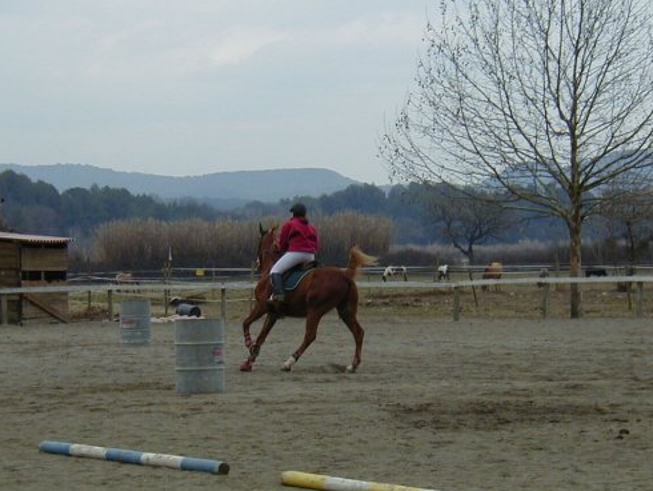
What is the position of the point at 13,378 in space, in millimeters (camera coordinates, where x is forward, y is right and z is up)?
(16740, -3866, -1641)

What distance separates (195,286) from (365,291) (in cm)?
1992

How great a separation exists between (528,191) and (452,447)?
24.4 m

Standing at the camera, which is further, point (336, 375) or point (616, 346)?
point (616, 346)

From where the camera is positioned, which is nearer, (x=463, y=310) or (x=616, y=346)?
(x=616, y=346)

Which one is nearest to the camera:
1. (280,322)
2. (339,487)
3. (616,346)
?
(339,487)

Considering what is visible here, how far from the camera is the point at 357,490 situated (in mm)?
7889

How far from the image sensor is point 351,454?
32.8 ft

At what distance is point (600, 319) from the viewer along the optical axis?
30.0 m

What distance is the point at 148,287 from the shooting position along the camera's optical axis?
30341 millimetres

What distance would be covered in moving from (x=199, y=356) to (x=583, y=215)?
20833mm

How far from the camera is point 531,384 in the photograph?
1507 centimetres

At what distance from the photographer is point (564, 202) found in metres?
35.3

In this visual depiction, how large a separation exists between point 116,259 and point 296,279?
63.5m

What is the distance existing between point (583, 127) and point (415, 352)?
45.8 ft

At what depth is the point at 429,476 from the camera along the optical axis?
8.94m

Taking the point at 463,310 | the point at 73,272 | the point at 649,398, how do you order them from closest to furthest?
the point at 649,398
the point at 463,310
the point at 73,272

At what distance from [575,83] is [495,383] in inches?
718

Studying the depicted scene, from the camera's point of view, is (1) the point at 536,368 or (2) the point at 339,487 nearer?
(2) the point at 339,487

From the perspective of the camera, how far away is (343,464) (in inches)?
375

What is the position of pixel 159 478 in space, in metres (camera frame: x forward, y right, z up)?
(9.03, -1.11, -1.55)

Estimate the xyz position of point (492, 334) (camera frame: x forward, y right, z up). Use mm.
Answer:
(24970, 3049, -1628)

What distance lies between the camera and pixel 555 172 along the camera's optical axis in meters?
33.2
